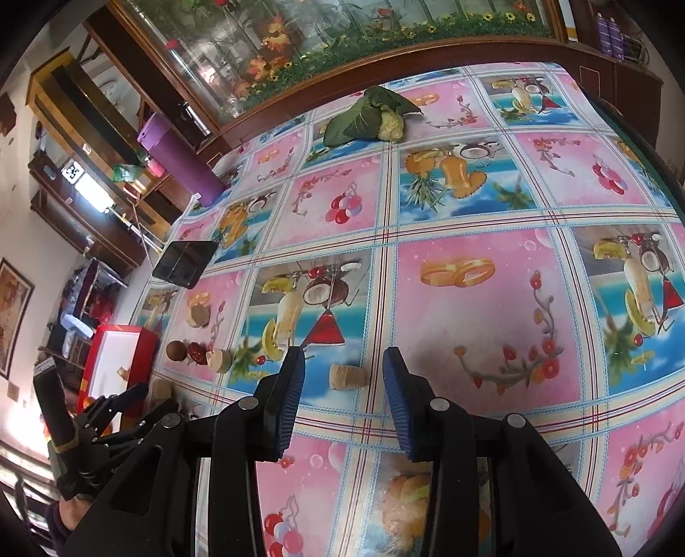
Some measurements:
**Question:** Estimate depth: pixel x=422, y=112. I need it in cm. Don't use digits.
**Answer:** thirty centimetres

**Question:** What distance separates pixel x=528, y=302 from pixel x=186, y=88 in cm? Don't use digits.
**Answer:** one hundred sixty-one centimetres

**Question:** Tell me the distance from the viewpoint to pixel x=217, y=363. I need it in cm. Don't use digits.
**Answer:** twenty-one centimetres

**Question:** camera to pixel x=278, y=451 distance pls
I need it in cm. Don't use digits.
**Answer:** seven centimetres

**Question:** Is it the case that pixel x=127, y=235 lies farther from the camera than pixel x=186, y=88?
**Answer:** yes

**Question:** Could you work out the distance between pixel x=130, y=168 and pixel x=278, y=451 in cm? Don't use digits.
**Answer:** two hundred sixteen centimetres

**Question:** Along the viewing direction, how far away is pixel x=130, y=168 in cm? Don't use digits.
**Answer:** one hundred thirty-one centimetres

**Question:** Let me know the depth of pixel x=528, y=302. I need it in cm. Don't use digits.
**Answer:** fourteen centimetres

